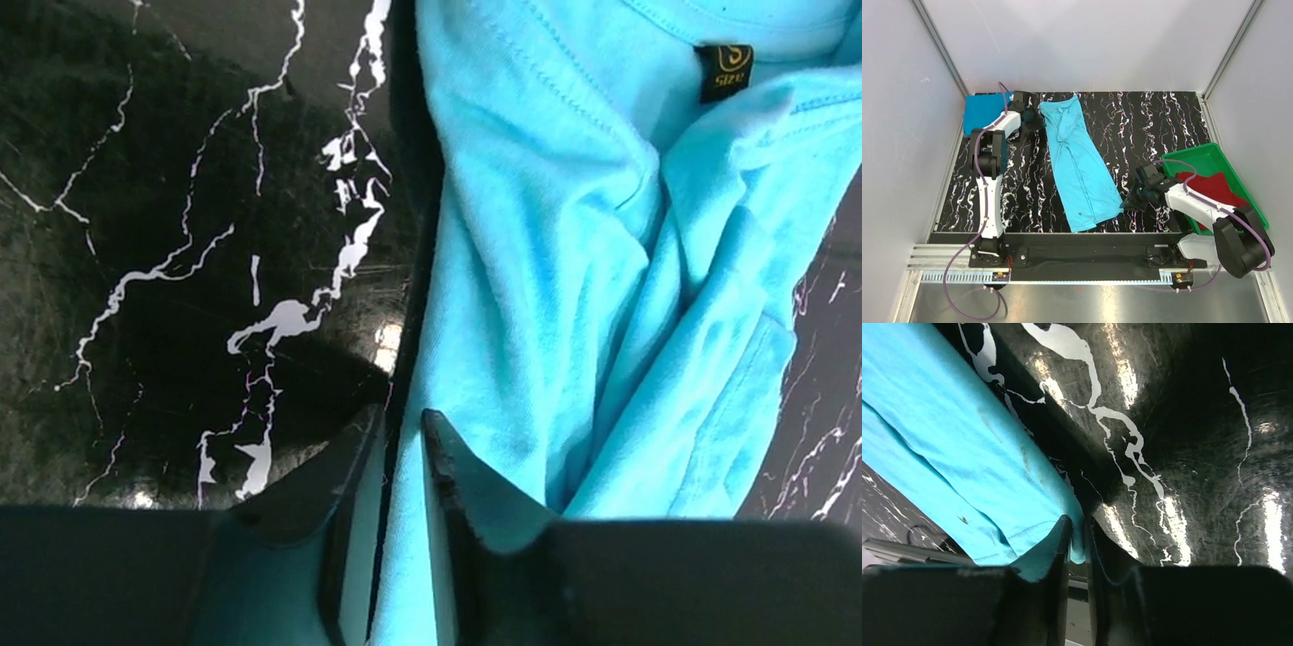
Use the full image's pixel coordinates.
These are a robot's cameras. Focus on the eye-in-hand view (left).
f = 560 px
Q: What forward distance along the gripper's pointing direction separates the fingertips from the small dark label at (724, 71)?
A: 9.1 cm
